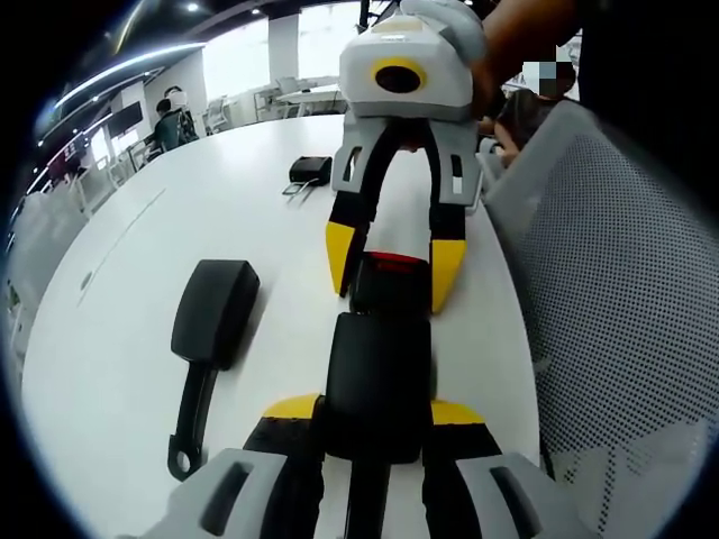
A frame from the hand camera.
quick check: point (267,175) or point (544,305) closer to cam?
point (544,305)
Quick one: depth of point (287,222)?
~219 millimeters
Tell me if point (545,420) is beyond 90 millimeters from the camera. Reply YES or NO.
YES
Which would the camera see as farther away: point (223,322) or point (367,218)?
point (367,218)
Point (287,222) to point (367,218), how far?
~104 millimeters
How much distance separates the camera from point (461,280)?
~180 millimeters
